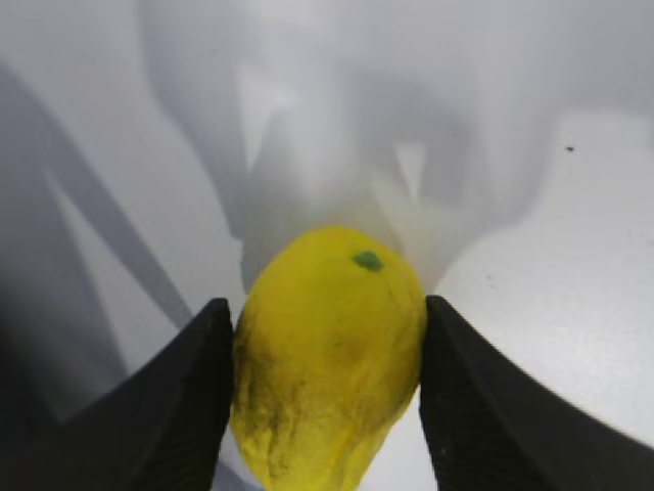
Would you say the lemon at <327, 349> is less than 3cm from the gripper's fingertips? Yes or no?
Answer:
yes
